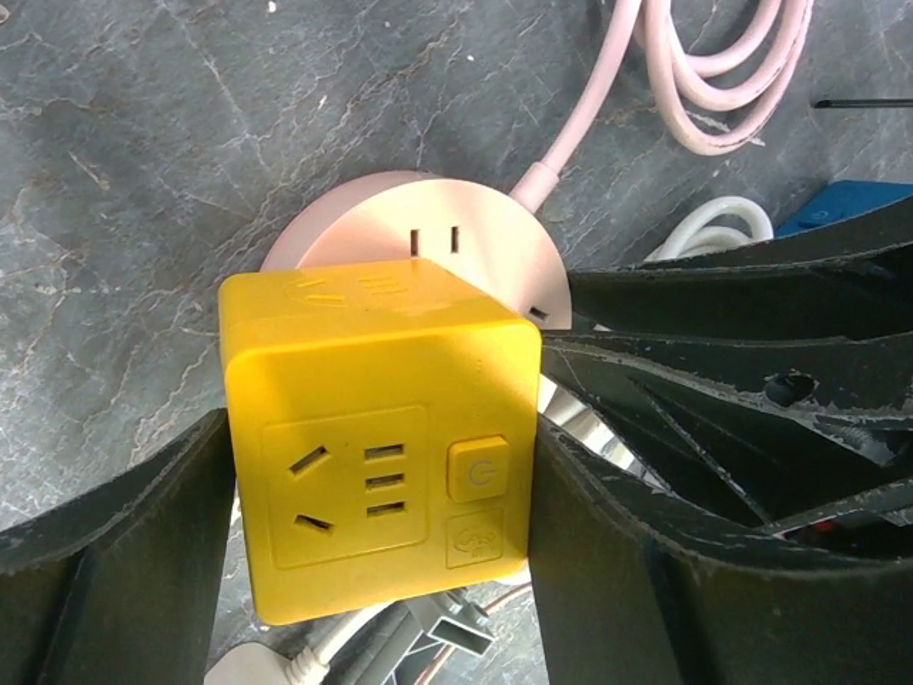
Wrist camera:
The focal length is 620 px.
Q: What's the yellow cube adapter's width in meters? Just the number.
A: 0.057
